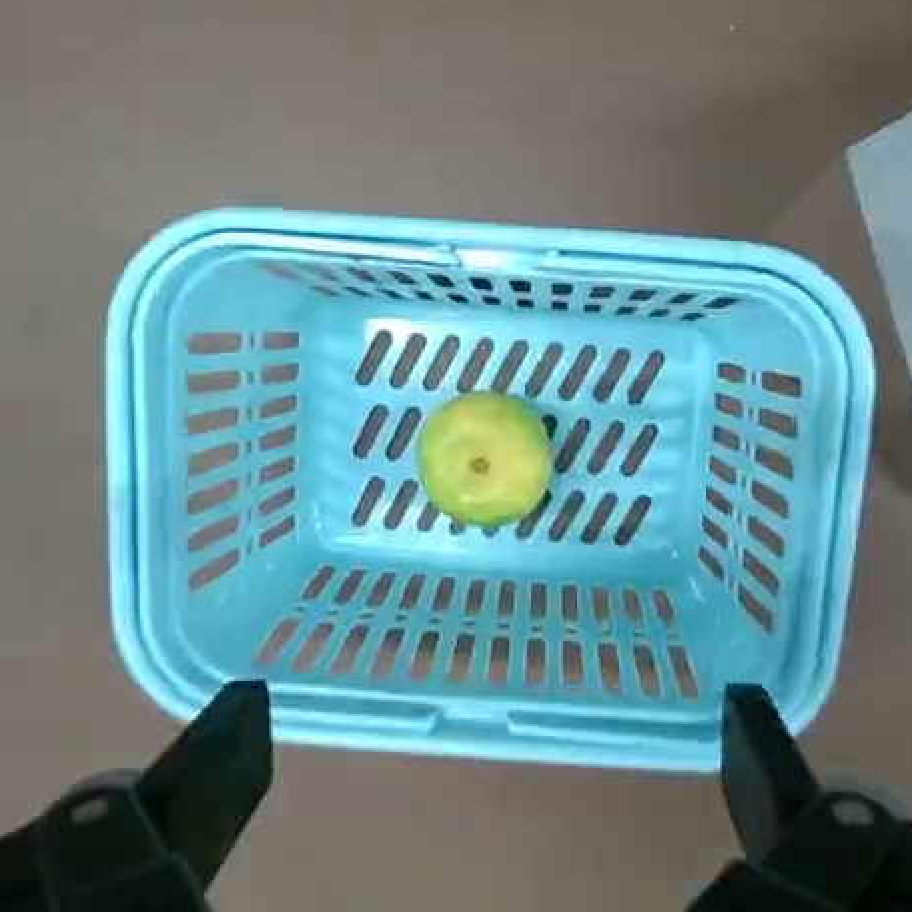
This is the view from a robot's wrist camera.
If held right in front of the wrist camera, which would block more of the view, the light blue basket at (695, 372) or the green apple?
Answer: the light blue basket
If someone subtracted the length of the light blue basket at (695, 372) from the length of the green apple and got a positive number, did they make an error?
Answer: yes
